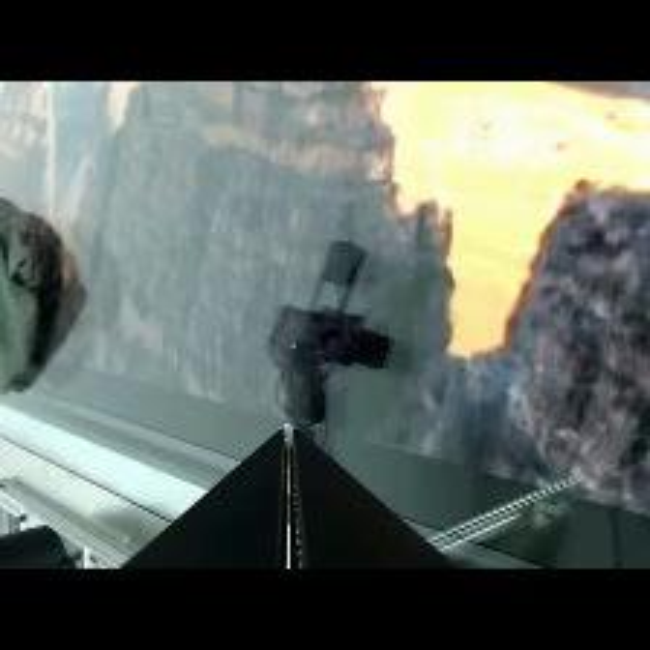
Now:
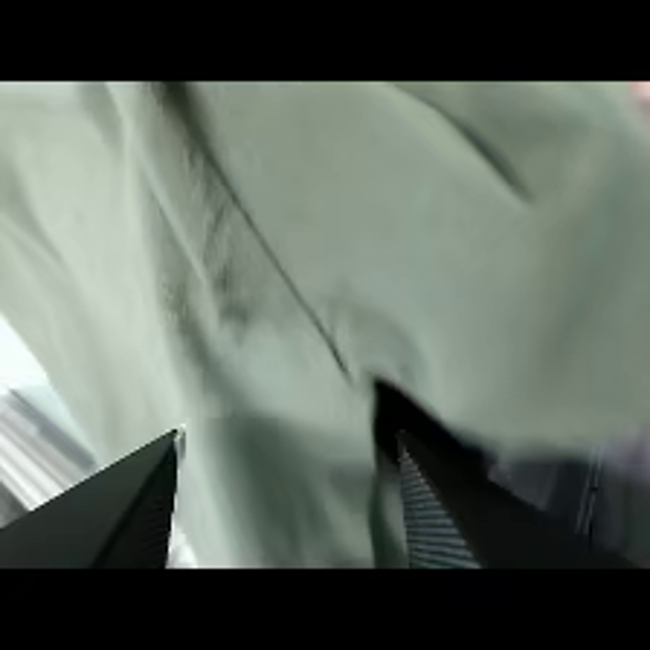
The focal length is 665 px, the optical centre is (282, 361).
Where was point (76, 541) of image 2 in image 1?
on the gripper
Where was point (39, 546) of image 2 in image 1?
on the gripper
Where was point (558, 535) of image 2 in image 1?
on the gripper
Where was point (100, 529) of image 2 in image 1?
on the gripper
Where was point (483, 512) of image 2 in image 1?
on the gripper
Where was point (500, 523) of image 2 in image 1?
on the gripper
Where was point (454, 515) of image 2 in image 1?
on the gripper
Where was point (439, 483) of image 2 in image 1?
on the gripper
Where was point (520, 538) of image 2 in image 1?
on the gripper
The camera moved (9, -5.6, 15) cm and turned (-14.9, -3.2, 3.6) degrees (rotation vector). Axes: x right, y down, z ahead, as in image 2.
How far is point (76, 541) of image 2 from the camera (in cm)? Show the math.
In image 1: it moves with the camera, so can't triangulate
Depth by eye ≈ 12.8 cm
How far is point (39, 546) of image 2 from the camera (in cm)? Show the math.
In image 1: it moves with the camera, so can't triangulate
Depth by eye ≈ 12.7 cm
